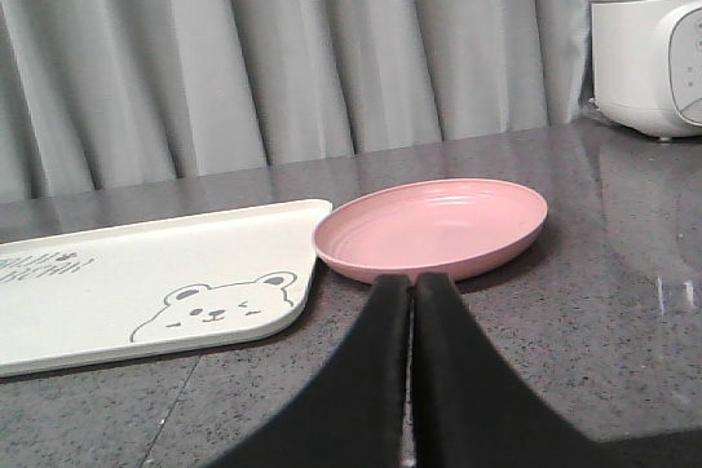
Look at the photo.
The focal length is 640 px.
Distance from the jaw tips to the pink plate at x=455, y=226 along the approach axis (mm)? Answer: about 402mm
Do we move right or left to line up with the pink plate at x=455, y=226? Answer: right
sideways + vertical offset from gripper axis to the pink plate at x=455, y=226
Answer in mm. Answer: right by 42mm, down by 185mm
